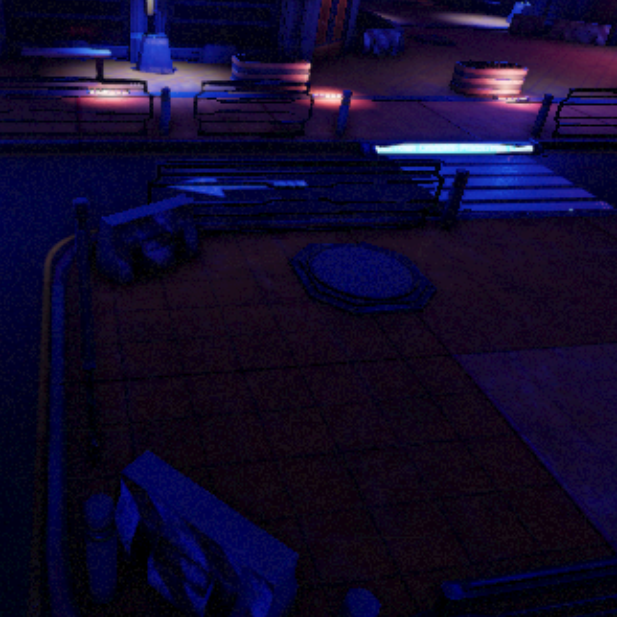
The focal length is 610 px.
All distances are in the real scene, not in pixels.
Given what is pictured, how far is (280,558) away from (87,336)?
2562 mm

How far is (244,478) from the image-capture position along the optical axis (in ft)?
19.5

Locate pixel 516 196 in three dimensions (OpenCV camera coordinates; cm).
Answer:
(428, -239, 1405)

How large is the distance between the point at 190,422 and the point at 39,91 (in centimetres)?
1307

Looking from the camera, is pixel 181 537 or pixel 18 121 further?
pixel 18 121

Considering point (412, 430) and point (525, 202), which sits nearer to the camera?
point (412, 430)

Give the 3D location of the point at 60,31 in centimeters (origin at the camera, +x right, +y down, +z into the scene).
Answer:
(-802, -889, 1862)

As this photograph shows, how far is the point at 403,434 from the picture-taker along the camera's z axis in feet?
22.6

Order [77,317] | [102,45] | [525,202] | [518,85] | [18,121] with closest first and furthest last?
1. [77,317]
2. [18,121]
3. [525,202]
4. [102,45]
5. [518,85]

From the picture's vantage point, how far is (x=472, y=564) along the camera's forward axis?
223 inches

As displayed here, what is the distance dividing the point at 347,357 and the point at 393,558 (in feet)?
9.29

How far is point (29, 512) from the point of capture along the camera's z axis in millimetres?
5356

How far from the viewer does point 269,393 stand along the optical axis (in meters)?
7.05

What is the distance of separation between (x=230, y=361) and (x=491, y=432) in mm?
3023

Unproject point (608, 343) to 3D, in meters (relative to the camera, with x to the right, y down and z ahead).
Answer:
(3.96, 0.49, 9.14)

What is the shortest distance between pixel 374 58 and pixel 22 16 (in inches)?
507

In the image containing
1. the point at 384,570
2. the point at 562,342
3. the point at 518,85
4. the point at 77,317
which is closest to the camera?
the point at 384,570

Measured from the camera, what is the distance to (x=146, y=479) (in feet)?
15.2

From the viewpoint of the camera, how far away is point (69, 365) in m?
6.84

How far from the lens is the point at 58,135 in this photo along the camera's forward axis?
1297cm

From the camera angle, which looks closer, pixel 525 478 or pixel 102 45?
pixel 525 478

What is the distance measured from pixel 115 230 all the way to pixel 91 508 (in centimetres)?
484

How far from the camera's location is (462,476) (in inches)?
257
